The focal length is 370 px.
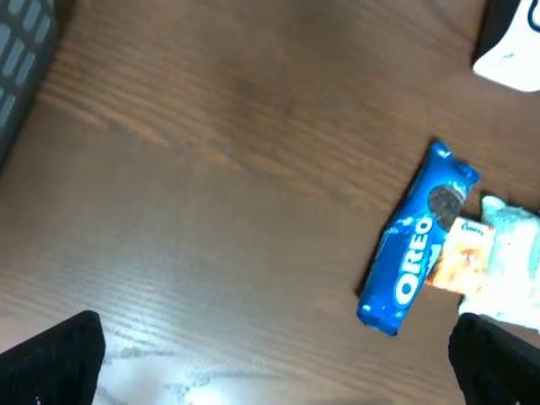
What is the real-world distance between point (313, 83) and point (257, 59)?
2.40 inches

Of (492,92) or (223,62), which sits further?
(492,92)

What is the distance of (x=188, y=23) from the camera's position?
1.157 feet

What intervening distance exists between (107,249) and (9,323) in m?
0.104

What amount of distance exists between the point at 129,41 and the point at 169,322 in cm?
26.7

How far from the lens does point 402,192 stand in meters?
0.379

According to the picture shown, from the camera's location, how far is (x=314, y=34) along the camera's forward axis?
0.369m

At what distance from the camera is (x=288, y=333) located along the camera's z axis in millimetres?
358

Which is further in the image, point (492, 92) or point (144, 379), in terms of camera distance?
point (492, 92)

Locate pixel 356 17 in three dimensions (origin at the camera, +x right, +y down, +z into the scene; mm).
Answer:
(89, -191, 375)

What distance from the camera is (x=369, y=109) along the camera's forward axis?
0.375m

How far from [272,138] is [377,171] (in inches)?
4.45

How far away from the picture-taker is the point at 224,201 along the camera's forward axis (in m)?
0.353

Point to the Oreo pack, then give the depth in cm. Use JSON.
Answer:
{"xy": [415, 239], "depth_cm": 34.7}

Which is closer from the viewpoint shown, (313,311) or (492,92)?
(313,311)

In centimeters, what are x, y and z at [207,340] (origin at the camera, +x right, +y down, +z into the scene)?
(-5.9, 13.1, 34.7)

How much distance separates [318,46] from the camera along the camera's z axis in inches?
14.54

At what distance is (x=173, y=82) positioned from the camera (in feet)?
1.146
